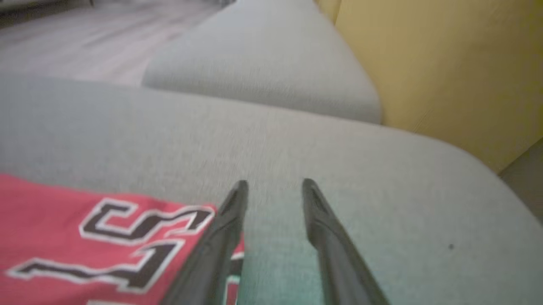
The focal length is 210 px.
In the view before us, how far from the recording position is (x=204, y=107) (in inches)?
9.81

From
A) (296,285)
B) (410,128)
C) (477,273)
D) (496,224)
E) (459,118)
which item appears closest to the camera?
(296,285)

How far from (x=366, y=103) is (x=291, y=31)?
35.3 cm

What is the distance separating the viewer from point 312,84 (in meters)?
0.429

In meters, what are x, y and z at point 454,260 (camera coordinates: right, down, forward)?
(0.137, 0.069, 0.151)

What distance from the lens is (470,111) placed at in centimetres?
38.2

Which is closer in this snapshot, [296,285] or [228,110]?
[296,285]

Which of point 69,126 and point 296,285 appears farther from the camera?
point 69,126

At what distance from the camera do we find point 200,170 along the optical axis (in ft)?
0.573

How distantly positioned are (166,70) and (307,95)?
0.293 meters

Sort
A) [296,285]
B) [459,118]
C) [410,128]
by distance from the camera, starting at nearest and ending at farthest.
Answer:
[296,285], [459,118], [410,128]

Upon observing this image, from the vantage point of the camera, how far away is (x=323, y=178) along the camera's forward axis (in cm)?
19.0

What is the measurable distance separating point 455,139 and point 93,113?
1.984ft

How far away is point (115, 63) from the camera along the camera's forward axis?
1.159 meters

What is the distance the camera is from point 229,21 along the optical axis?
0.623m

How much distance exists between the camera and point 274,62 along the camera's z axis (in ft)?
1.469

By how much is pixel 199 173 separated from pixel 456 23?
50.4cm

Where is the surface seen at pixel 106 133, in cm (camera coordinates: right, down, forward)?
(-15.5, -3.4, 19.2)

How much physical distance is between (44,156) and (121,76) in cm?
117.2

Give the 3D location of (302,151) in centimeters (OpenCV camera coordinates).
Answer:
(3.1, -1.8, 21.3)

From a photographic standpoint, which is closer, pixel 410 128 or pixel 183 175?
pixel 183 175

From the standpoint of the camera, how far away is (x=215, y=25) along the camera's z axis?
0.589m

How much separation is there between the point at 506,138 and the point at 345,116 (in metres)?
0.330
